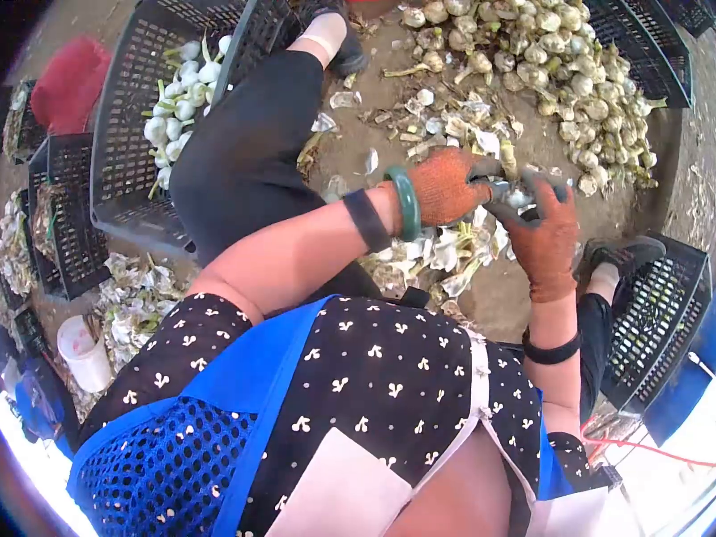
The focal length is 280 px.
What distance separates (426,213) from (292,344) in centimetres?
15.1

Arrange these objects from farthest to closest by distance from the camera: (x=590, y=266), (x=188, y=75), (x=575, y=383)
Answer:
(x=590, y=266) → (x=188, y=75) → (x=575, y=383)

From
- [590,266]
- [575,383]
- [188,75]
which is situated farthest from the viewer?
[590,266]

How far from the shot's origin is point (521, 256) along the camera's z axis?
257mm

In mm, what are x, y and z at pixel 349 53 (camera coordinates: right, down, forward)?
(-27, -394, 394)

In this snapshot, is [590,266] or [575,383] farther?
[590,266]

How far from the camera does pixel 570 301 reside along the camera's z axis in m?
0.239

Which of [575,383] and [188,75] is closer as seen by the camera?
[575,383]

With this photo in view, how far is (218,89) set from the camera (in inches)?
9.96

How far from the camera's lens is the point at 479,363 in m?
0.184

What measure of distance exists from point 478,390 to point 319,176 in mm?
475

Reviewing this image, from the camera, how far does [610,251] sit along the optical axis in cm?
46.2

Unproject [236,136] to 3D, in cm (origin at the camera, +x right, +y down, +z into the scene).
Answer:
(-13.4, -13.9, 25.1)

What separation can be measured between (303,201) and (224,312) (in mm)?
152

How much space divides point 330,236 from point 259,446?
0.566 feet

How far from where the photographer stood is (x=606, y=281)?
0.451m

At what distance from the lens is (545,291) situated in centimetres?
24.4

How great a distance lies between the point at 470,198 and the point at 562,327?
0.608 ft

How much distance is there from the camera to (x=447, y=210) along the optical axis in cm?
22.5

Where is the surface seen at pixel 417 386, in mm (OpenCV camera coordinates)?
(34, 71, 150)

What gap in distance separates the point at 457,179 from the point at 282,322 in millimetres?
184

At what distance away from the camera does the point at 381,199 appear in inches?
8.98
